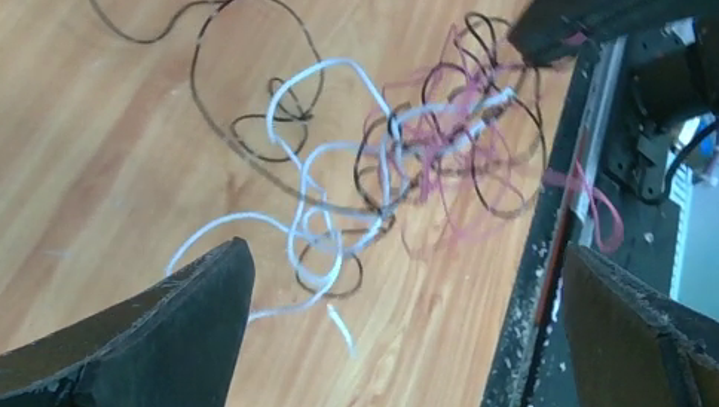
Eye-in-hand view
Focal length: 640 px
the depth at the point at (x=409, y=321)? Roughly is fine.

Looks like 40 centimeters.

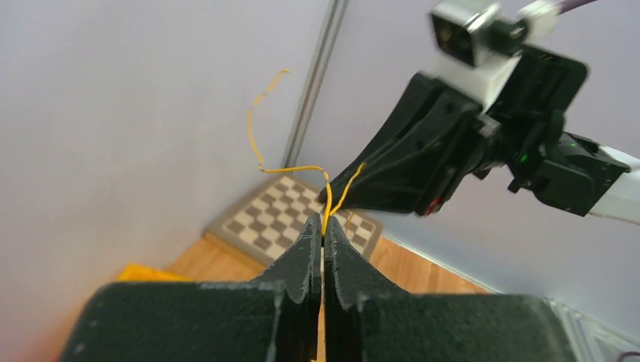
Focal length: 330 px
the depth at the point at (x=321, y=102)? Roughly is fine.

Looks like 78 centimeters.

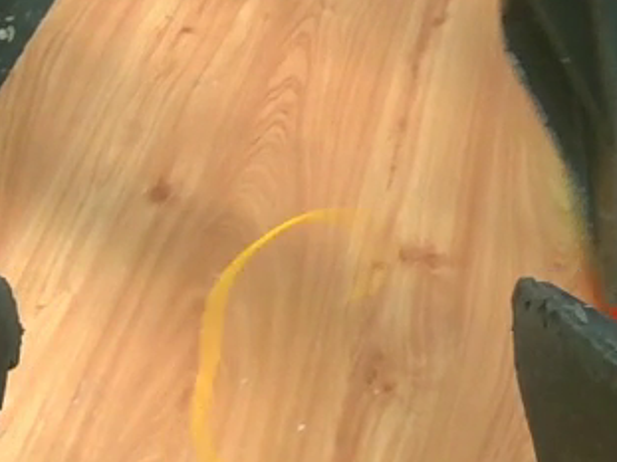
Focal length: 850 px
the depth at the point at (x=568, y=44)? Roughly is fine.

Looks like 19 centimeters.

